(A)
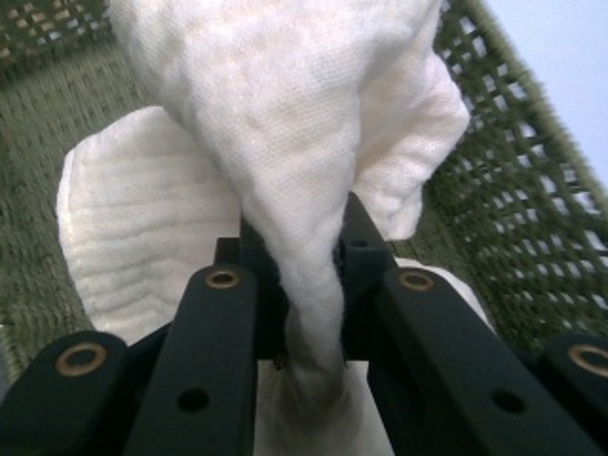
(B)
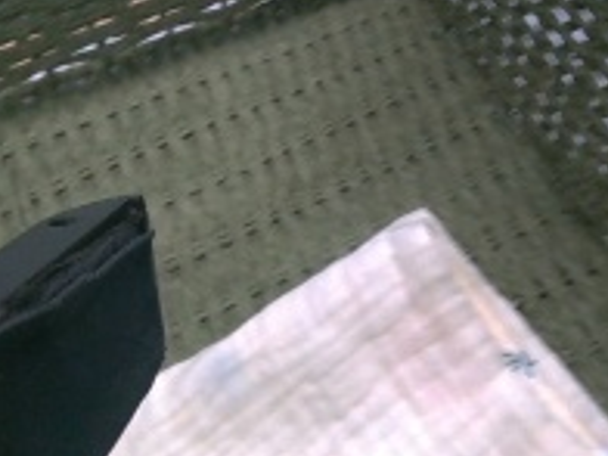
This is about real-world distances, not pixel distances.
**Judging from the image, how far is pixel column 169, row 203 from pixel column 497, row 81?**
141 millimetres

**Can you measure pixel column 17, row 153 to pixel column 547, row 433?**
239 millimetres

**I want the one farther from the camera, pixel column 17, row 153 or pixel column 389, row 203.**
pixel column 17, row 153

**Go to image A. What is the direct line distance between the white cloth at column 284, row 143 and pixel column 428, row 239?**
213 millimetres

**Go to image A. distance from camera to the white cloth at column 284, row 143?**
78 millimetres

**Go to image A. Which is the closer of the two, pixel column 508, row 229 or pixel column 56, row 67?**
pixel column 508, row 229

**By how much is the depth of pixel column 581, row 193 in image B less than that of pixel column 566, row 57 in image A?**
74 millimetres

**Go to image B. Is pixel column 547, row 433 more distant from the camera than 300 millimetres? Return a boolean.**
false

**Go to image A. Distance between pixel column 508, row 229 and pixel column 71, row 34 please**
306 millimetres

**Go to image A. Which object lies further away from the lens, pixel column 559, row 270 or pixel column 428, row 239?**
pixel column 428, row 239

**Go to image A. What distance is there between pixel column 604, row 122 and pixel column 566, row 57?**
53 millimetres

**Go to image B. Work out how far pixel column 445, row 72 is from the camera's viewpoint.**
290 millimetres

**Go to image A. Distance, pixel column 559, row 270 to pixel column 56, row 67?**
333 millimetres

